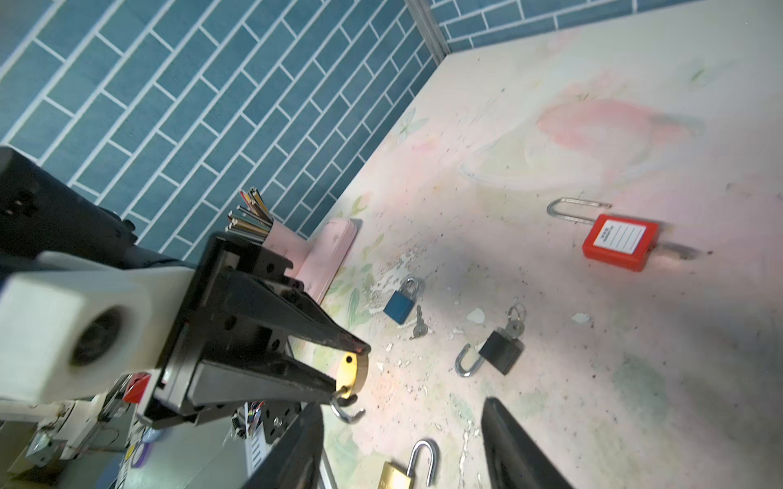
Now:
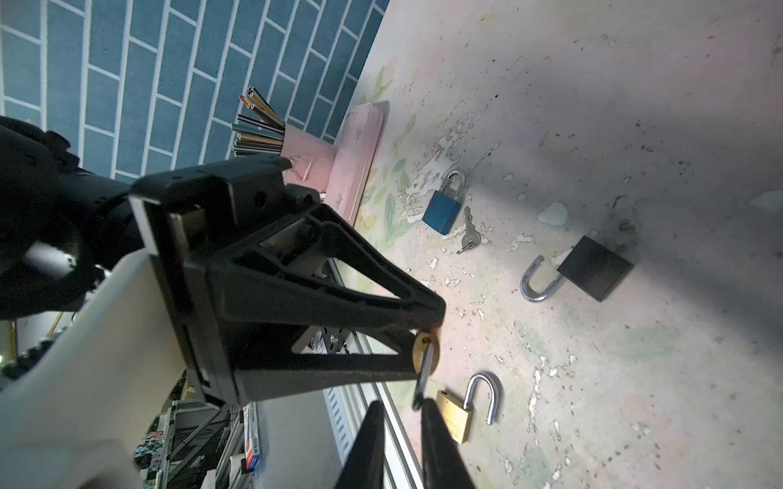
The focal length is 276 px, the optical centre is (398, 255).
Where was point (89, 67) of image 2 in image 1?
[108, 141]
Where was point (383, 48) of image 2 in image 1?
[361, 183]
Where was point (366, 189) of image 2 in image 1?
[334, 282]
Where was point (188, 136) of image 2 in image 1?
[173, 209]
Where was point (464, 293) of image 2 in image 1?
[412, 372]
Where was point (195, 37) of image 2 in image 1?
[214, 143]
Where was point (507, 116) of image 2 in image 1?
[448, 249]
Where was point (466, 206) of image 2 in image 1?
[418, 305]
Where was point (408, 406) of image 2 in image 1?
[352, 486]
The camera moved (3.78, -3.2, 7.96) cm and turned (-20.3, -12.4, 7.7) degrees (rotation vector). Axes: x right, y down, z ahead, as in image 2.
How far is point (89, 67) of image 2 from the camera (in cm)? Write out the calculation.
Same point in image 1: (108, 141)
Lens distortion: small, but non-square pixels can throw off triangulation
Depth ~ 42.7 cm
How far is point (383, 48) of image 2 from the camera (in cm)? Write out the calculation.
Same point in image 1: (361, 183)
Lens distortion: small, but non-square pixels can throw off triangulation
Depth ~ 48.0 cm
